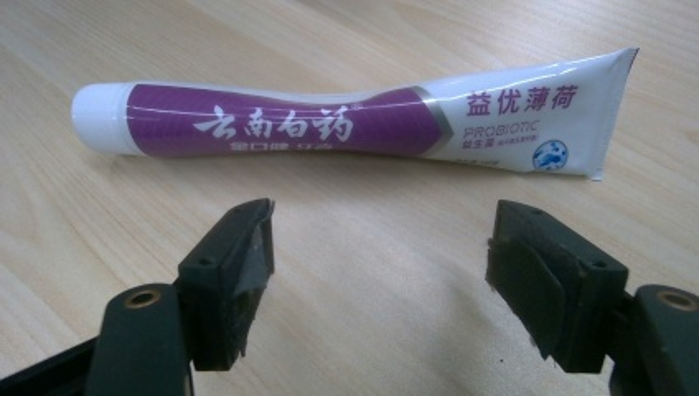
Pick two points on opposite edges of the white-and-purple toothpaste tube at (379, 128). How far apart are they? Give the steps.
Actual size: about 19.0 cm
Endpoints: (94, 148), (616, 113)
Size in pixels = sqrt((616 - 94)^2 + (148 - 113)^2) = 523 px
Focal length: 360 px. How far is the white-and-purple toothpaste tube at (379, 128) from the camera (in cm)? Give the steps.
Distance = focal length * actual size / size in pixels = 360 * 19.0 / 523 = 13.1 cm
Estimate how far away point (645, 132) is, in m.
0.148
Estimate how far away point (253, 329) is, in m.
0.117
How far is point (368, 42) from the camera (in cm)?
17.8
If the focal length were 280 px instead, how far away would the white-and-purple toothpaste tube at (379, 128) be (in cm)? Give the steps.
Distance = focal length * actual size / size in pixels = 280 * 19.0 / 523 = 10.2 cm
